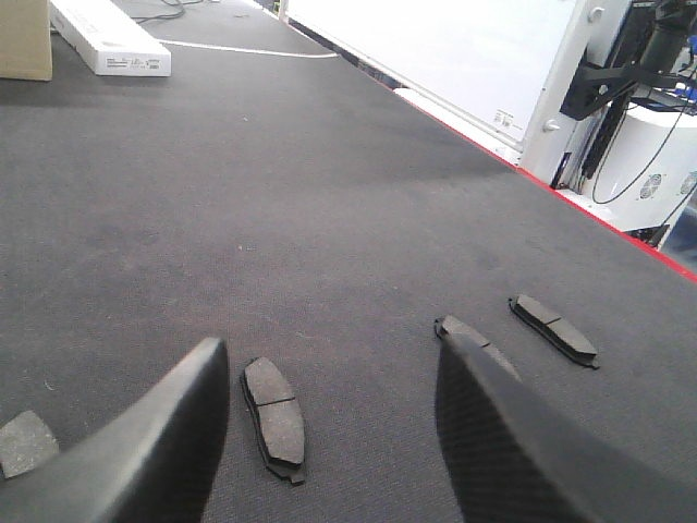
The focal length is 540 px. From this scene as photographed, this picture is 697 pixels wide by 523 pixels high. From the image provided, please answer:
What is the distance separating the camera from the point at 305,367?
468 mm

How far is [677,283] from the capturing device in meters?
0.754

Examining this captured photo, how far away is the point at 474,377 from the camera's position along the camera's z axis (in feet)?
0.333

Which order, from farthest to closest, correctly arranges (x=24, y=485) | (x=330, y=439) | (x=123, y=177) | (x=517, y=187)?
1. (x=517, y=187)
2. (x=123, y=177)
3. (x=330, y=439)
4. (x=24, y=485)

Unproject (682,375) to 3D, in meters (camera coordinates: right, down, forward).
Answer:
(0.372, 0.145, 0.574)

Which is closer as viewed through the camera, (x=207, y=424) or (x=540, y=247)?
(x=207, y=424)

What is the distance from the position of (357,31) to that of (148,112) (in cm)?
83.8

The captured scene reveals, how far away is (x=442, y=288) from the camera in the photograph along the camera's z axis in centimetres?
62.0

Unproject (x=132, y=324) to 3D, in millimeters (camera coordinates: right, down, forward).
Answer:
(-175, 74, 469)

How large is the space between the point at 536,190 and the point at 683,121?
3.273ft

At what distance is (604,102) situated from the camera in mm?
1511

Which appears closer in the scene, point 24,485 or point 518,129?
point 24,485

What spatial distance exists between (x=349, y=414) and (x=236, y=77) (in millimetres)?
911

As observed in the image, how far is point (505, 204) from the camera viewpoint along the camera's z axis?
87.2 cm

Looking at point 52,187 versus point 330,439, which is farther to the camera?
point 52,187

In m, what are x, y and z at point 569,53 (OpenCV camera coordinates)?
(0.418, -0.328, 0.957)

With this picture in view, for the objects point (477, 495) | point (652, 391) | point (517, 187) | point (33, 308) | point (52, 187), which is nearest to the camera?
point (477, 495)

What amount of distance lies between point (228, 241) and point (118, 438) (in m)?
0.536

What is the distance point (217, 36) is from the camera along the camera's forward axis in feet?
4.771

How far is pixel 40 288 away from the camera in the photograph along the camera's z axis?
19.01 inches

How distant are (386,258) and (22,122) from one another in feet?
1.793

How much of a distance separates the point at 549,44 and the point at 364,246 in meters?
0.608

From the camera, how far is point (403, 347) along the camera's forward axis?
517 mm
